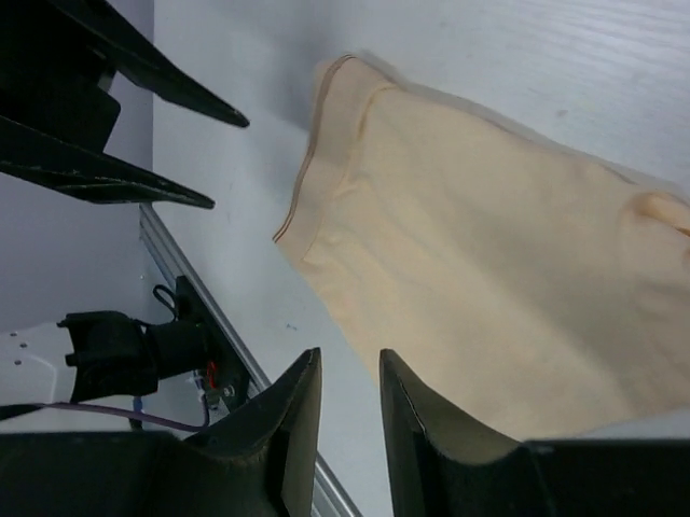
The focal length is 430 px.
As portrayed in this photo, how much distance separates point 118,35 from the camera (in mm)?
196

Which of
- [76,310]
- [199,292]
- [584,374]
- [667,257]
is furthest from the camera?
[76,310]

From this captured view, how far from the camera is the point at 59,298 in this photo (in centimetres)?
70.3

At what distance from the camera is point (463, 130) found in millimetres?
202

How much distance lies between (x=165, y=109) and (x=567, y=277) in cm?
51.2

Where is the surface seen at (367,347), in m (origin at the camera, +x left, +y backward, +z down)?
(-0.009, -0.291, 0.056)

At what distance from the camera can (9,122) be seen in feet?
0.594

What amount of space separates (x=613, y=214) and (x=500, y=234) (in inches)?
1.92

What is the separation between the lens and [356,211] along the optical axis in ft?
0.895

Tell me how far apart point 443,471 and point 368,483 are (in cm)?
29.9

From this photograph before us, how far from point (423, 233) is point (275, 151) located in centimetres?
16.2

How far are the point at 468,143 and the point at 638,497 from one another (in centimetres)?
18.8

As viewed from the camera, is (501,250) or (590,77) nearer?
(590,77)

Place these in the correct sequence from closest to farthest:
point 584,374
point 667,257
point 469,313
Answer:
point 667,257 → point 584,374 → point 469,313

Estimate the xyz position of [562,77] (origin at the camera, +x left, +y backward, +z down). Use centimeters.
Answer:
(-8.1, -16.4, -7.4)

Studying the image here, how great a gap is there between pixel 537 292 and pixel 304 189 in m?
0.186

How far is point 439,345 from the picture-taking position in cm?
23.8

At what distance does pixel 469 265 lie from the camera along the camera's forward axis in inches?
8.36

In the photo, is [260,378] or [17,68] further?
[260,378]

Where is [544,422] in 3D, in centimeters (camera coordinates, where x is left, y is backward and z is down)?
(-8.9, -19.6, 7.3)

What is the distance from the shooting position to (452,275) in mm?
221

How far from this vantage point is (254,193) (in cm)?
37.6

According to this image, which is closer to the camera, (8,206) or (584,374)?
(584,374)
